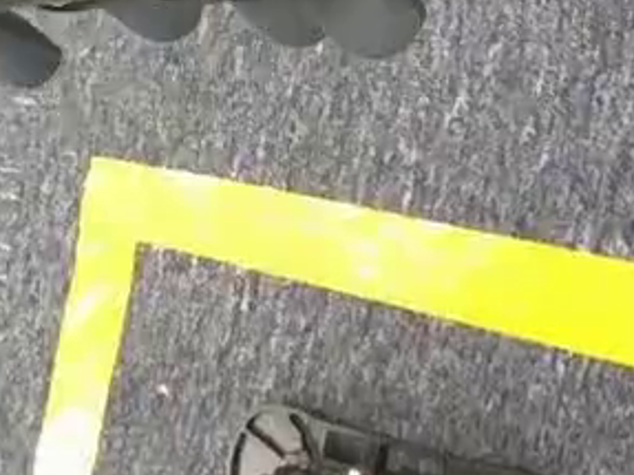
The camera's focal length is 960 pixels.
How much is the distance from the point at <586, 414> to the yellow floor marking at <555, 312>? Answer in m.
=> approx. 0.061 m
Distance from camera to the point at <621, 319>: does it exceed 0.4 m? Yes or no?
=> yes
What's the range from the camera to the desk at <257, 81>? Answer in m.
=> not in view
